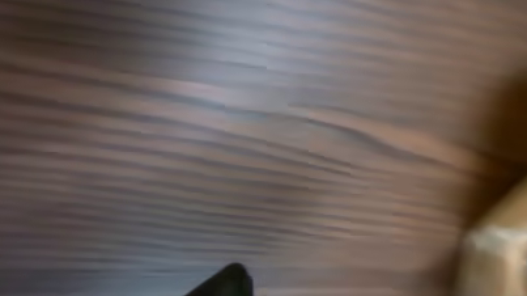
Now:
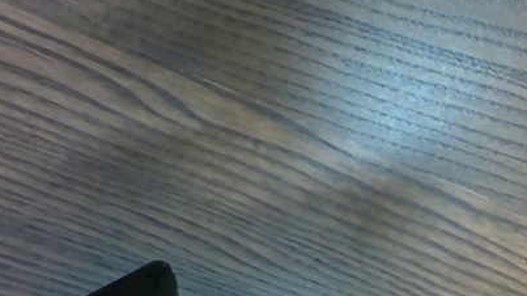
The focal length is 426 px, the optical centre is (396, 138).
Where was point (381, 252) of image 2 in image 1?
[121, 181]
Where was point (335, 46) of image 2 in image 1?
out of view
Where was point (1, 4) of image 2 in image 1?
out of view
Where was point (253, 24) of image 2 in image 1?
out of view
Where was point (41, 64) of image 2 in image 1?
out of view
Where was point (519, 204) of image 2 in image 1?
[285, 94]
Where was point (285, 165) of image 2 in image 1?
out of view
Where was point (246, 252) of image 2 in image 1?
out of view
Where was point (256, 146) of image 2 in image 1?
out of view
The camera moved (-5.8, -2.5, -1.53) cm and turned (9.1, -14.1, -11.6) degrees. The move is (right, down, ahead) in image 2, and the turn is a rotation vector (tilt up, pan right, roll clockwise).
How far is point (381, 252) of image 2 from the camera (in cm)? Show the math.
In image 1: (121, 181)
Lens distortion: small
Without the rotation = (121, 181) rotated by (-9.1, 14.1, 11.6) degrees = (239, 200)
Parallax in x = 239 - 381 = -142 px
Pixels from centre = 239 - 396 = -157 px
Depth = (focal length * move right - pixels from centre * move ahead) / parallax = (426 * (-5.8) - (-157) * (-1.53)) / (-142) = (-2470.8 - 240.21) / (-142) = -2711.01 / (-142) = 19.1 cm
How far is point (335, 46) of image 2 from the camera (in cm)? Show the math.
In image 1: out of view, so can't triangulate
Estimated depth ≈ 17.7 cm
